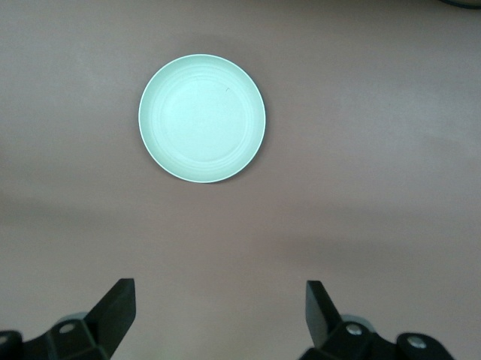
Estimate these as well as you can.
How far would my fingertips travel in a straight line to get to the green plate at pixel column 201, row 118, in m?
~0.42 m

